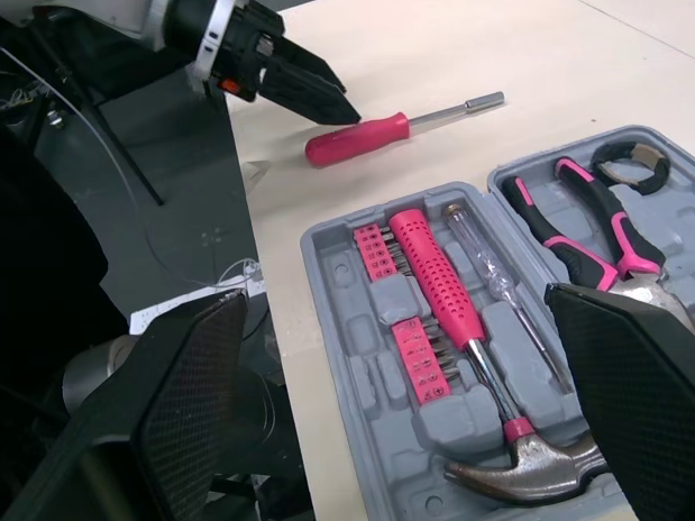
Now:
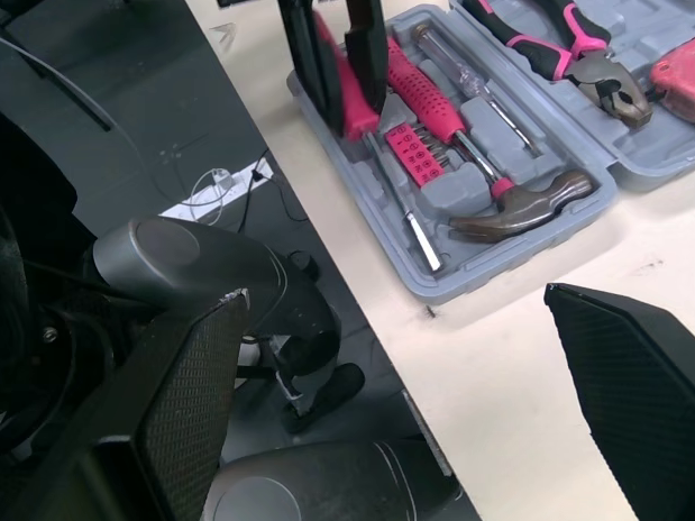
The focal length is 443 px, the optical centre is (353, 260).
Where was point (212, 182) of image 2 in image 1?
[242, 272]
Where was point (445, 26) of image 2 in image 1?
[478, 210]
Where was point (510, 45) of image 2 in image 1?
[547, 245]
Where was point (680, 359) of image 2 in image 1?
on the gripper
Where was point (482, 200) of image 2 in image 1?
[490, 440]
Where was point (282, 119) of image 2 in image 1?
[289, 273]
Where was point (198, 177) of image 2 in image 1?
[230, 264]
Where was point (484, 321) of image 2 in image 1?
out of view
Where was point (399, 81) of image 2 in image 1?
[418, 263]
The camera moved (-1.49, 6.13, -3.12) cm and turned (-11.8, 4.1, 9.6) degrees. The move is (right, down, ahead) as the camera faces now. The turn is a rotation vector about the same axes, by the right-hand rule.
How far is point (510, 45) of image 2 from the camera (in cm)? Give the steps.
In image 1: (547, 245)
Lens distortion: small
Corrected for the turn = (547, 245) rotated by (11.8, -4.1, -9.6) degrees = (504, 124)
Disparity in y = 124 - 45 = 79 px
Pixels from centre = 124 - 260 = -136 px
Depth = (focal length * move down - pixels from centre * move ahead) / disparity = (443 * 6.13 - (-136) * (-3.12)) / 79 = (2715.59 - 424.32) / 79 = 2291.27 / 79 = 29.0 cm
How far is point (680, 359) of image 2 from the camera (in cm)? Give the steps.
In image 1: it moves with the camera, so can't triangulate
Estimated depth: about 6.4 cm
